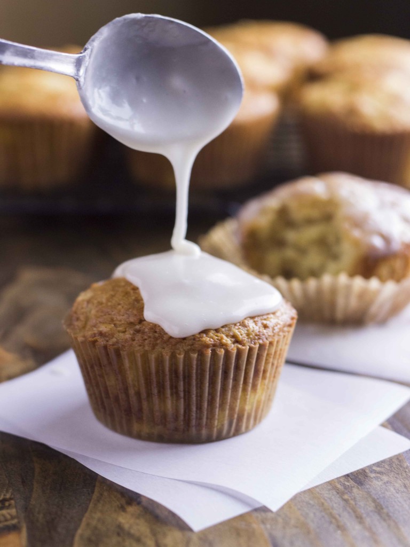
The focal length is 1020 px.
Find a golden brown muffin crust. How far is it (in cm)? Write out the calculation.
Pixel: (132, 328)
Edges: (68, 315), (292, 327)
Size in the image = √((292 − 68)² + (327 − 315)²) = 224 px
True size ≈ 7.0 cm
Distance = focal length × true size ÷ size in the image = 1020 × 7.0 ÷ 224 = 31.9 cm
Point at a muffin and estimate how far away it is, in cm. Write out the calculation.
Pixel: (175, 368)
Edges: (75, 350), (275, 386)
Size in the image = √((275 − 75)² + (386 − 350)²) = 203 px
True size ≈ 6.3 cm
Distance = focal length × true size ÷ size in the image = 1020 × 6.3 ÷ 203 = 31.7 cm
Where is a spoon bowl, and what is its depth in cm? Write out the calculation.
Pixel: (158, 83)
Edges: (84, 66), (240, 99)
Size in the image = √((240 − 84)² + (99 − 66)²) = 159 px
True size ≈ 4.9 cm
Distance = focal length × true size ÷ size in the image = 1020 × 4.9 ÷ 159 = 31.4 cm
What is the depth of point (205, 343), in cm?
30.7
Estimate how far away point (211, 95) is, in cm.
31.8
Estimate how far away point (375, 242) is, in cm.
40.5
